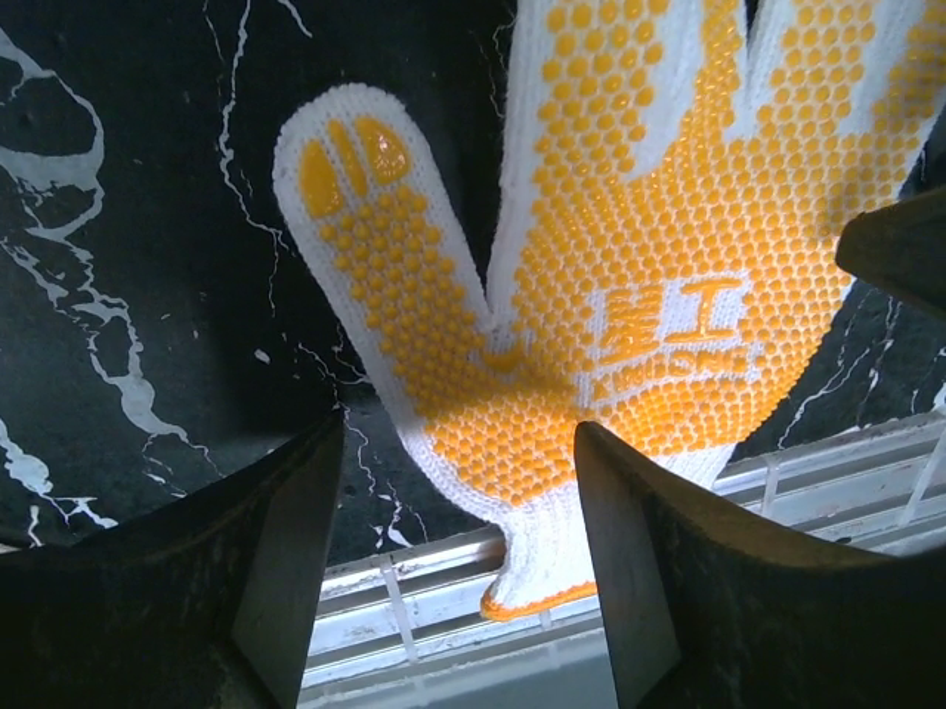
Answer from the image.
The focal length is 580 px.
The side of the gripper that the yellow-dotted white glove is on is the right.
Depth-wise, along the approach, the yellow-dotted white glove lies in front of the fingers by 30 millimeters.
